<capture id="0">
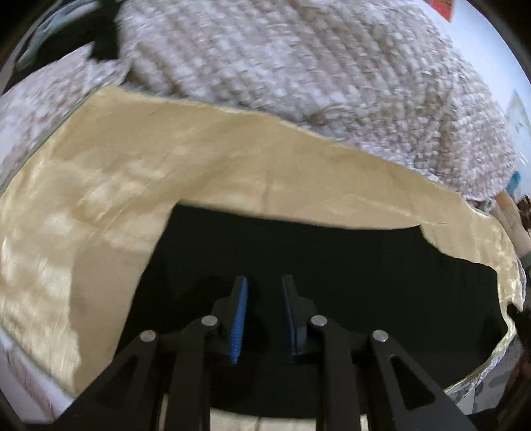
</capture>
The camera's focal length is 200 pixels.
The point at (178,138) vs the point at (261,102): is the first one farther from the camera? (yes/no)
no
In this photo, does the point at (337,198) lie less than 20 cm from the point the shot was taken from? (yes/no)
no
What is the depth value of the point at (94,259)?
13.1 cm
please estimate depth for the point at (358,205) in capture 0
25.4 cm
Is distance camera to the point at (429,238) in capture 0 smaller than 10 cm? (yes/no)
no
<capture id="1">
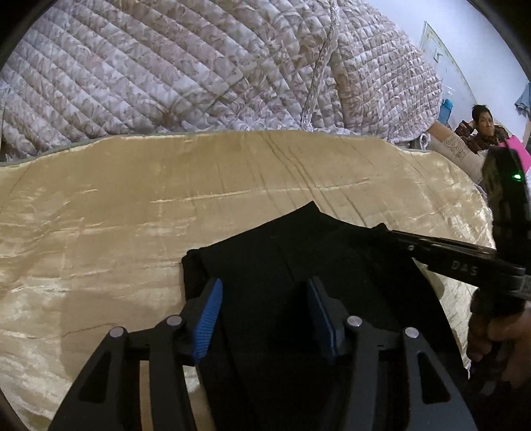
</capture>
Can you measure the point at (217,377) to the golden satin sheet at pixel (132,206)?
17.3 cm
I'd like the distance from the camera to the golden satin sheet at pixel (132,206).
17.7 cm
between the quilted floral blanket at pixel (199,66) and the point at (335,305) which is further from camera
the quilted floral blanket at pixel (199,66)
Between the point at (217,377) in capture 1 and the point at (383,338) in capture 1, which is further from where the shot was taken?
the point at (217,377) in capture 1
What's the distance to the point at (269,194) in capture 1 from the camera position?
22.1 cm
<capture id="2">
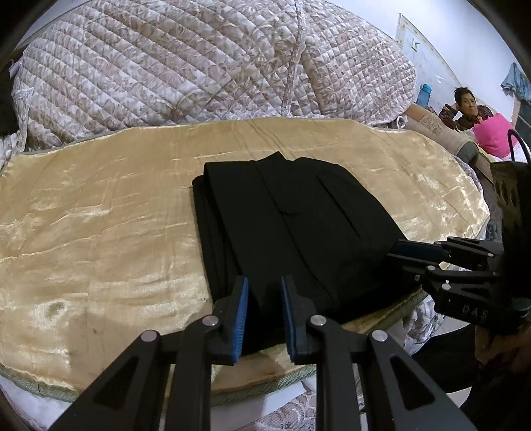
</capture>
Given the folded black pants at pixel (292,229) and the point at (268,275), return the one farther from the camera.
the folded black pants at pixel (292,229)
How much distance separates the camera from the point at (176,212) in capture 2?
19.7 cm
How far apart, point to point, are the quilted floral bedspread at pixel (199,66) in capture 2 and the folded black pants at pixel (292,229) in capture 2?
44.6 cm
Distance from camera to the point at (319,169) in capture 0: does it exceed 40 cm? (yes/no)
no
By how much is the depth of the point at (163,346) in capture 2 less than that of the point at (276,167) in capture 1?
19.8 cm
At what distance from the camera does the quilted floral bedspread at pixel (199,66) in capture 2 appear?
34.5 cm
